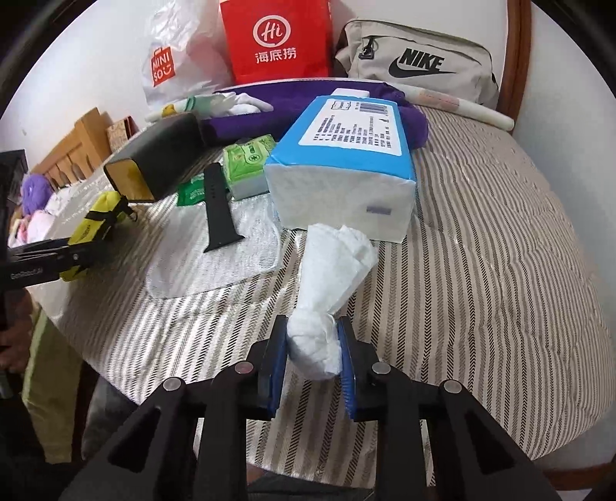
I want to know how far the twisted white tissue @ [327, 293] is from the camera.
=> 11.3 cm.
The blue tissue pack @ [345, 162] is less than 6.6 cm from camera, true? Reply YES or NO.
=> NO.
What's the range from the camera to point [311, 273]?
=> 11.9 cm.
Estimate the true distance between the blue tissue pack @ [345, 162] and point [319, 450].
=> 15.1 cm.
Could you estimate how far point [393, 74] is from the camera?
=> 33.7 cm.
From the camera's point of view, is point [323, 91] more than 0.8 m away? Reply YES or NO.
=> NO.
